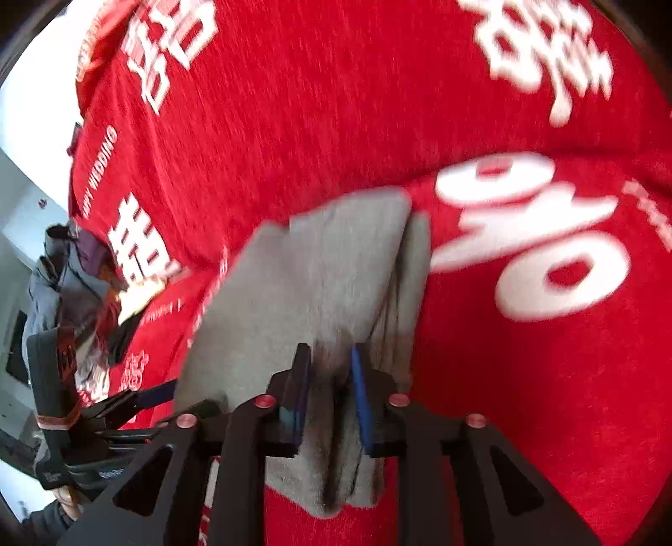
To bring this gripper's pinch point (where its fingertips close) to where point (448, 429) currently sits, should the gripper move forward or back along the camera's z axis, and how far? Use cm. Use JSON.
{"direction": "back", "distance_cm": 6.2}

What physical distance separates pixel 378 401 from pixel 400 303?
0.325 ft

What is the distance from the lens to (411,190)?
0.254 m

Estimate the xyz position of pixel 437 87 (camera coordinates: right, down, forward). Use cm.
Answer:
(9.5, -17.8, 16.4)

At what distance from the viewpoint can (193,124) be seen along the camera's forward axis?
265mm

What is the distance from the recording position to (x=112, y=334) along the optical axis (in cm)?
59.4

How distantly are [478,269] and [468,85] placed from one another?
16.7cm

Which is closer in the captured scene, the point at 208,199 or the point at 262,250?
the point at 262,250

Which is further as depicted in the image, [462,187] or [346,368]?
[462,187]

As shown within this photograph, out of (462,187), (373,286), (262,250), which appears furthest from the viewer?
(262,250)

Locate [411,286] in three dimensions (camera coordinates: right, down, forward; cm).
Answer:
(5.9, 0.0, 18.0)

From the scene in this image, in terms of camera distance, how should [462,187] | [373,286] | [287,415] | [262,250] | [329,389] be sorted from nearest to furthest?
[287,415], [329,389], [373,286], [462,187], [262,250]

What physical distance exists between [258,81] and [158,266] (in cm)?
53.8

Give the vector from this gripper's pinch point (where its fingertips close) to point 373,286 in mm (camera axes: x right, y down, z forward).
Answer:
(28, -37, 44)

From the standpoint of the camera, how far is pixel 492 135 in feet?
0.613

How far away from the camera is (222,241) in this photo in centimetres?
43.2

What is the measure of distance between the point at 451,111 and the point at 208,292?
1.537ft

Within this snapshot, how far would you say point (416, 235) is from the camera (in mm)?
207

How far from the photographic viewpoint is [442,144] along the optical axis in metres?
0.213

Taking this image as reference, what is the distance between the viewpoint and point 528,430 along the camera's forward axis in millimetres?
90

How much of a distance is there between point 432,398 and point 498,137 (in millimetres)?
246

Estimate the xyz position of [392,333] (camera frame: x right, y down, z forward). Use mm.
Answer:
(40, 30, 160)

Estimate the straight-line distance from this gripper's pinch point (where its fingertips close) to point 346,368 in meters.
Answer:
0.021

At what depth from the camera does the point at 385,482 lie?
0.375ft

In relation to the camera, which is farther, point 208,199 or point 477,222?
point 208,199

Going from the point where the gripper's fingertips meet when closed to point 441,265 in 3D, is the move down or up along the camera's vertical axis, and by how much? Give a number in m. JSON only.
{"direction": "up", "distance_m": 0.053}

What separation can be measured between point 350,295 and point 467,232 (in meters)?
0.116
